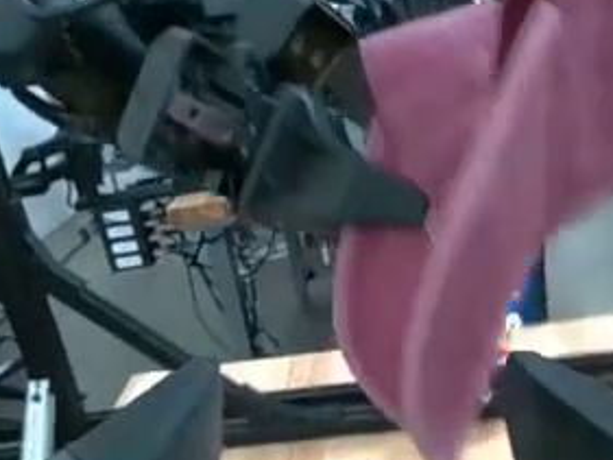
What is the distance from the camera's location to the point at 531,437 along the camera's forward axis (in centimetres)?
9.7

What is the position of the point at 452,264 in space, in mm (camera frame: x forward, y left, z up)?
(231, -47, -12)

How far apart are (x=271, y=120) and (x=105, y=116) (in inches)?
3.39

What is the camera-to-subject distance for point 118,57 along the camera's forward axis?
0.33 m

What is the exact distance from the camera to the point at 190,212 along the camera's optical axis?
69.69 inches

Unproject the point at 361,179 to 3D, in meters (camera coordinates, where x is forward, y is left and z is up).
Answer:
(0.304, -0.023, 0.021)

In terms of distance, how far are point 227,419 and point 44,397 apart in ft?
0.63

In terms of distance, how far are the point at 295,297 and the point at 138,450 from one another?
2.93m

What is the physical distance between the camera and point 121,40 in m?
0.33

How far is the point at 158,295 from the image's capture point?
7.062 ft

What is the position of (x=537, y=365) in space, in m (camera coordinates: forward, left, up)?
(0.100, -0.033, -0.019)

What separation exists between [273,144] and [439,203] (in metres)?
0.08

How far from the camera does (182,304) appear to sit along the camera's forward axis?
2.08m

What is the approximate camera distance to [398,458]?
665mm

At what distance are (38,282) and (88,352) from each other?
13.2cm

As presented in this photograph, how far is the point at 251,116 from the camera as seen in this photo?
31.6cm

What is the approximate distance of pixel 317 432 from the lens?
28.39 inches

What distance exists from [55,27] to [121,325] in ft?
1.44
